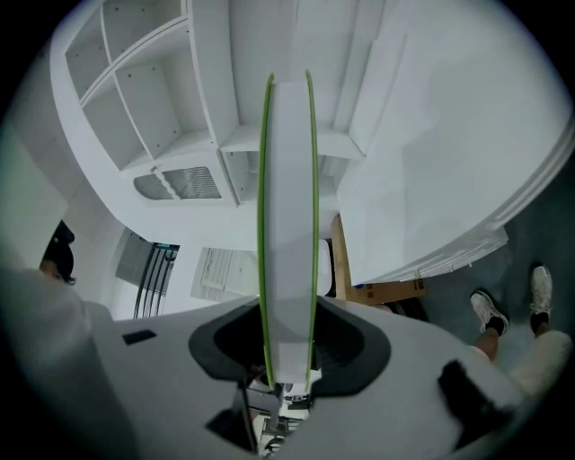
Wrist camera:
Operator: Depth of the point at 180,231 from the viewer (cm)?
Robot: 150.8 centimeters from the camera.
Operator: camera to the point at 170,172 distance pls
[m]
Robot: The depth is 0.438 meters.
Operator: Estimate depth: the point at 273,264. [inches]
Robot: Looks like 3.4 inches.
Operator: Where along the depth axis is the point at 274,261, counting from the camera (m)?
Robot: 0.085 meters from the camera.
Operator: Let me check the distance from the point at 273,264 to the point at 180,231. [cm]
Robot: Approximately 201.9 centimeters.
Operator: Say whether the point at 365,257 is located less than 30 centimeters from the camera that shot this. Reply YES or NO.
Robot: NO
